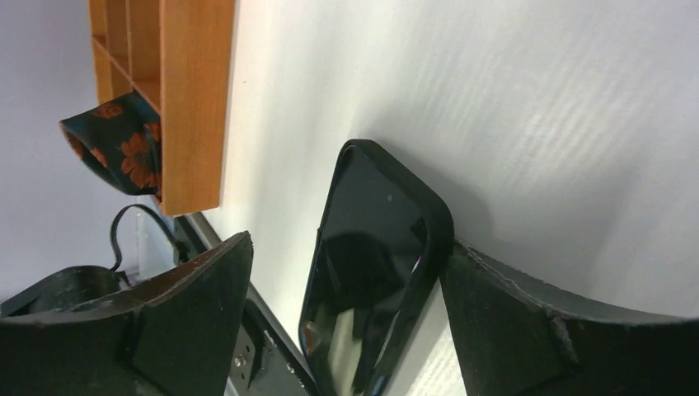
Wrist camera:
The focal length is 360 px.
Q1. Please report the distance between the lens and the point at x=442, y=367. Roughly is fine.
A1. 16 cm.

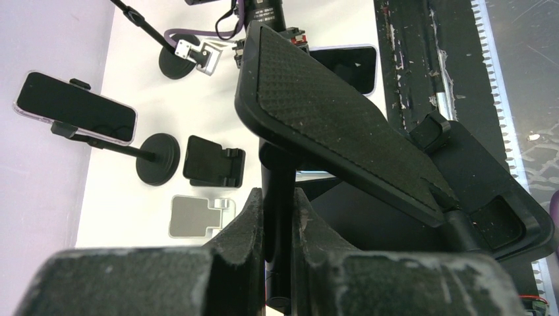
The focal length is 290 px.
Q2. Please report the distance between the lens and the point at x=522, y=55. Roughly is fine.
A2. 37 cm.

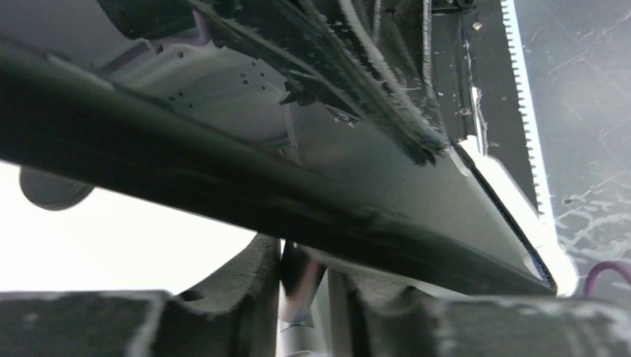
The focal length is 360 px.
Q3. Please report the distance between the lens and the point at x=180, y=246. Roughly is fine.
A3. 42 cm.

